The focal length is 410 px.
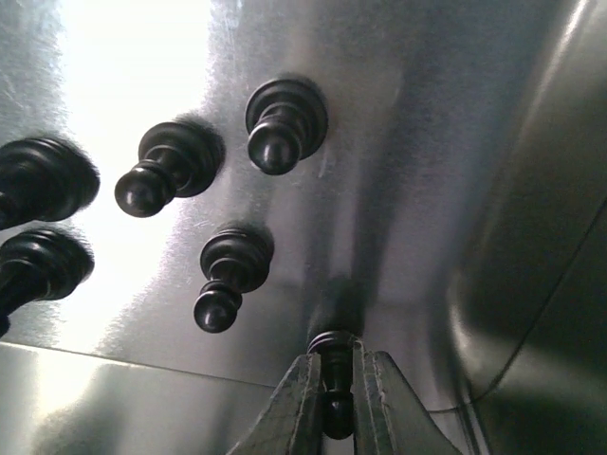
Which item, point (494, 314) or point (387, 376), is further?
point (494, 314)

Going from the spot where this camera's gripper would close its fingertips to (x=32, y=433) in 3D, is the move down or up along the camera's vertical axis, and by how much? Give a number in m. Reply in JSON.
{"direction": "down", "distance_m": 0.032}

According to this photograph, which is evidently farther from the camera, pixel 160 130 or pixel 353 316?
pixel 353 316

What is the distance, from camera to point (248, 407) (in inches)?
4.93

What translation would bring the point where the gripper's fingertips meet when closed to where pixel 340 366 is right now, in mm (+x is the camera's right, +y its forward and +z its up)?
(-1, 3, 1)

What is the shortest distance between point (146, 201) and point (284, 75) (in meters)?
0.035

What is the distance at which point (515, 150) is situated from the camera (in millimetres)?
82

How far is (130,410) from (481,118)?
0.420 ft

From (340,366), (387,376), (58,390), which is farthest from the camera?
(58,390)

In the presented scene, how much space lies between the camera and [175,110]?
8.3 centimetres

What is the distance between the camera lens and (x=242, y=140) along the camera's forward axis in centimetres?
8.5

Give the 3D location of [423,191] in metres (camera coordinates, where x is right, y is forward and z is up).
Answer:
(0.026, 0.088, 0.008)

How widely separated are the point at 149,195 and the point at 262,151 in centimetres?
2.1

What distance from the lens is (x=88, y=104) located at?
84mm

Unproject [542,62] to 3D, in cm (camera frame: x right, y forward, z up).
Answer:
(4.6, 7.4, 3.2)

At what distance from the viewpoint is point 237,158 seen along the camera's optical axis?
87 mm

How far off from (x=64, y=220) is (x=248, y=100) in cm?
5.2

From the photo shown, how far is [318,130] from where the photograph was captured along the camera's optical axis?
7.7cm

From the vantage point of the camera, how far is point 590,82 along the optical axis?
7.5cm

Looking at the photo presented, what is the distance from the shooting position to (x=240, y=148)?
0.282 ft

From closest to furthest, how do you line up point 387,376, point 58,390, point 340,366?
point 387,376
point 340,366
point 58,390

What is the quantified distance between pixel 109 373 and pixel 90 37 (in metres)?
0.090

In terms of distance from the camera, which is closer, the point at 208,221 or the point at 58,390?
the point at 208,221

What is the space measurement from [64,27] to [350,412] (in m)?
0.095

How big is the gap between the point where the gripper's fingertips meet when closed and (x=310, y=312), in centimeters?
1.9

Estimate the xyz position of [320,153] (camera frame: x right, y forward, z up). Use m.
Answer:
(0.004, 0.085, 0.016)

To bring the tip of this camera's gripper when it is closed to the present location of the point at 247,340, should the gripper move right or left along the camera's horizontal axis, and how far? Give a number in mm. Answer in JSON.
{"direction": "left", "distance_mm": 25}
